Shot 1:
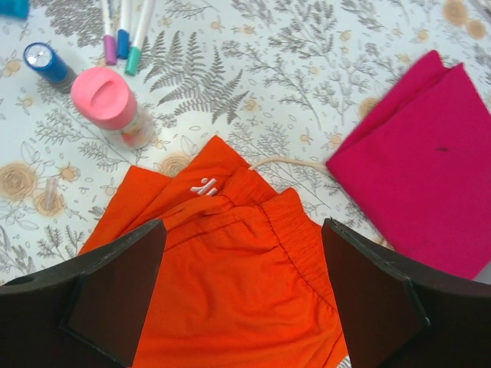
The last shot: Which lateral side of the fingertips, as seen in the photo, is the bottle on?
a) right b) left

b

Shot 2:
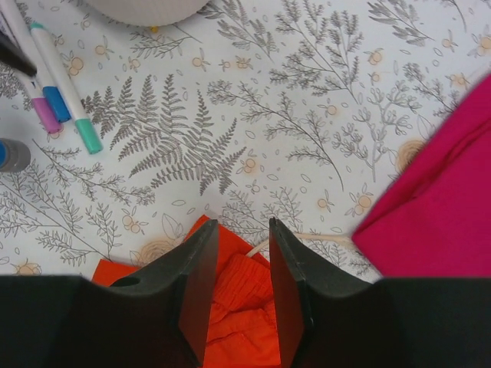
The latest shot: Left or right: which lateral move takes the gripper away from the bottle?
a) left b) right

b

